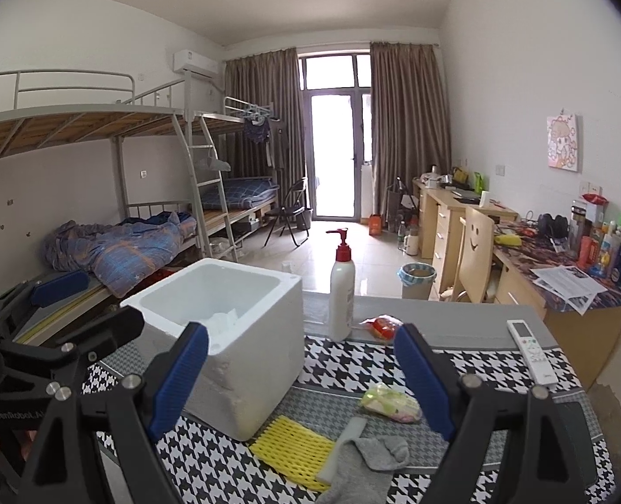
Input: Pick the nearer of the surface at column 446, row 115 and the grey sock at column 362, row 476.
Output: The grey sock at column 362, row 476
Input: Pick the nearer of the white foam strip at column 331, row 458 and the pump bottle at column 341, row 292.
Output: The white foam strip
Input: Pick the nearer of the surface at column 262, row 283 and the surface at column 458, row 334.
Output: The surface at column 262, row 283
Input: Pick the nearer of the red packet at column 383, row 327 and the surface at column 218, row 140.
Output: The red packet at column 383, row 327
